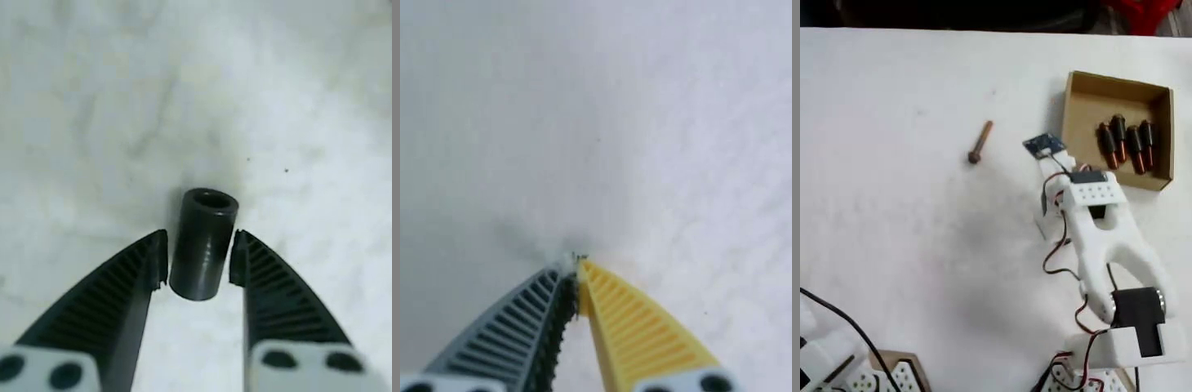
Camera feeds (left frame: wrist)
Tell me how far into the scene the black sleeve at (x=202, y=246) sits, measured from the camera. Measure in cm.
12.1

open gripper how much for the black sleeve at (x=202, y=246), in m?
0.018

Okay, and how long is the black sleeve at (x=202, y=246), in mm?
39

